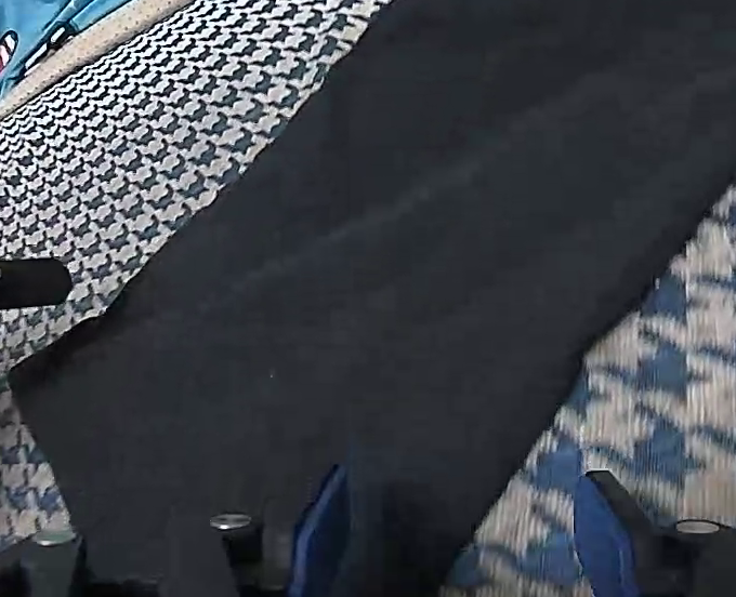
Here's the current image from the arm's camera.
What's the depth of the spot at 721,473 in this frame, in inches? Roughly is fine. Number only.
6
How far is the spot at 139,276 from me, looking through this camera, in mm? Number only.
357
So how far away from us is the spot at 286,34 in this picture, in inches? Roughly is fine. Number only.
18
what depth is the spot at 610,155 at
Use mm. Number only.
246
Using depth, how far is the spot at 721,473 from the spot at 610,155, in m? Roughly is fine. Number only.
0.12
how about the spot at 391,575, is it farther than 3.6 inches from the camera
Yes.
